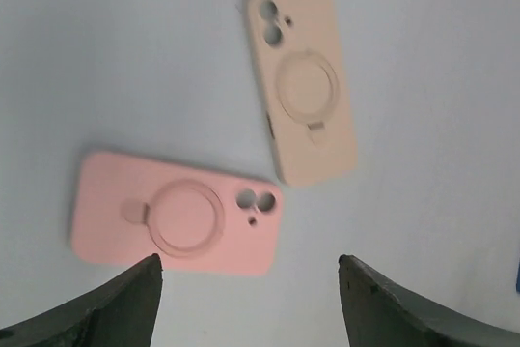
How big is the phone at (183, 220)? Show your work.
Real size ≈ 14.9 cm
Edge pixels: (75, 203), (276, 236)
Size in pixels = √((276 − 75)² + (236 − 203)²) = 204 px
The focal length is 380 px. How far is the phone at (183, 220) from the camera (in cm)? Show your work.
Distance = focal length × real size ÷ size in pixels = 380 × 14.9 ÷ 204 = 27.8 cm
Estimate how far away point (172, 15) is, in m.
0.259
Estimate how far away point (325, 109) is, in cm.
31.1
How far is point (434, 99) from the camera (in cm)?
36.3
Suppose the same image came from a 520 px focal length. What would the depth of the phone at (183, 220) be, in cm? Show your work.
Distance = focal length × real size ÷ size in pixels = 520 × 14.9 ÷ 204 = 38.0 cm
